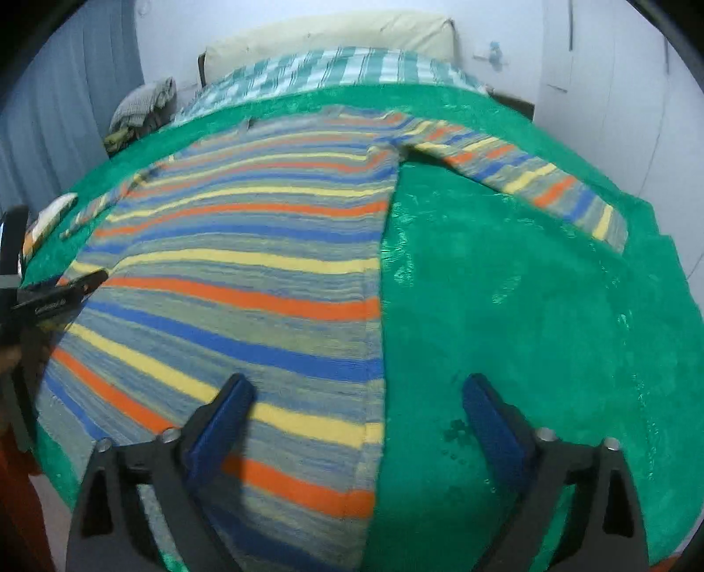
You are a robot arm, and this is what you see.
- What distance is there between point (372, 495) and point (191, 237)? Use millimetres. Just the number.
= 207
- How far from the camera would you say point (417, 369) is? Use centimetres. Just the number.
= 11.3
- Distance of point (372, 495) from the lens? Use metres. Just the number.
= 0.082
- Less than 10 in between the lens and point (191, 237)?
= yes
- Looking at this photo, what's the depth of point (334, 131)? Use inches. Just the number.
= 12.3
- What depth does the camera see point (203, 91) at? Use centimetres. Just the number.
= 121.4
